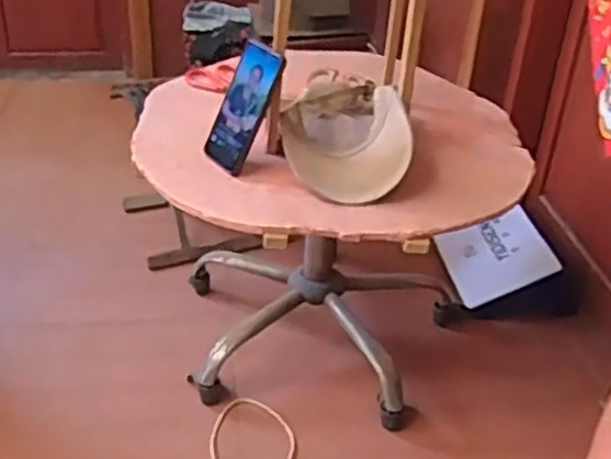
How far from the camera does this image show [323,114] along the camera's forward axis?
1.016 meters

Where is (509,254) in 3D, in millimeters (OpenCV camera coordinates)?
(379, 46, 1395)

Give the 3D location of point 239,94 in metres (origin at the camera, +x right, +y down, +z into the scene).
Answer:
(-0.083, -0.170, 0.928)

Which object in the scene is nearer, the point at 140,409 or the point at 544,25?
the point at 140,409

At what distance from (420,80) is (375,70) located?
91 mm

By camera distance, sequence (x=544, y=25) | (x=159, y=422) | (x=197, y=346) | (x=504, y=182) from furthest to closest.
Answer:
(x=544, y=25)
(x=197, y=346)
(x=159, y=422)
(x=504, y=182)

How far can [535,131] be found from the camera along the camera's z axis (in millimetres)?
1498

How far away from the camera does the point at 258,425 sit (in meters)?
1.104

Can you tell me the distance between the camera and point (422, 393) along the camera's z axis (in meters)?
1.187

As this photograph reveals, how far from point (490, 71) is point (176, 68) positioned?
1.045 m

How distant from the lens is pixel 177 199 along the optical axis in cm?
91.1

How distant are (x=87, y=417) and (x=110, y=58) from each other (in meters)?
1.416

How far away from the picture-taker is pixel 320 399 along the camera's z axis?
115.1cm

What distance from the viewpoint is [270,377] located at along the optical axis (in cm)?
120.4

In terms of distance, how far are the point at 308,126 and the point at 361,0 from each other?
0.870 meters

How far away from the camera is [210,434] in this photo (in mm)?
1076

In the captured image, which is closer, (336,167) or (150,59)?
(336,167)

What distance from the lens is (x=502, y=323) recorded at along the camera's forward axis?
1.321 metres

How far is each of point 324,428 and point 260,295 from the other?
32.6 cm

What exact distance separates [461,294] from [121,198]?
78.0cm

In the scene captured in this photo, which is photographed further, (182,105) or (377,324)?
(377,324)

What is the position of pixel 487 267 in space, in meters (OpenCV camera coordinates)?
(0.341, 0.071, 1.403)

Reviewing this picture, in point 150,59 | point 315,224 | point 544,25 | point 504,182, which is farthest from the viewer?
point 150,59
